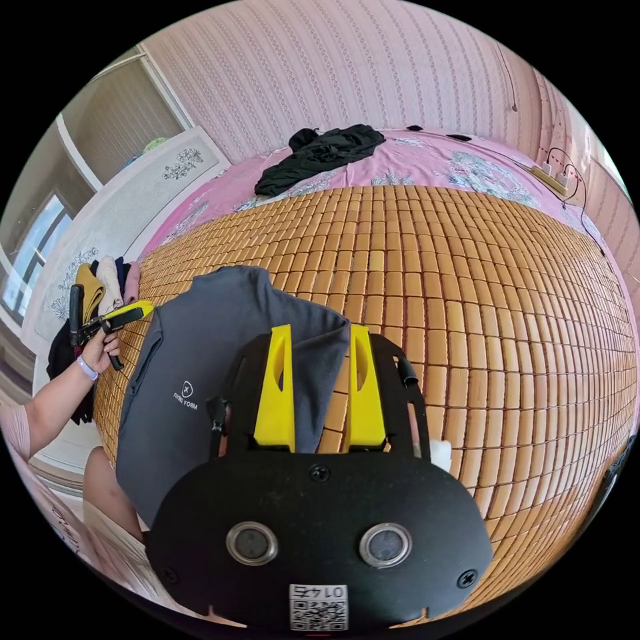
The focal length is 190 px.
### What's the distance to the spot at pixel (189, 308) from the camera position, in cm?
The spot at pixel (189, 308) sits about 27.5 cm away.

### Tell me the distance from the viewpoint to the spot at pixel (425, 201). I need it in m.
0.245 m, roughly.

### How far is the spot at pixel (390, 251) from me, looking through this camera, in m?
It's about 0.212 m away.

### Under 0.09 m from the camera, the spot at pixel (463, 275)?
No

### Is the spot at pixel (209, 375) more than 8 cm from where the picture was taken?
Yes

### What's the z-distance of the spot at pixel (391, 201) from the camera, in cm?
The spot at pixel (391, 201) sits about 26.5 cm away.

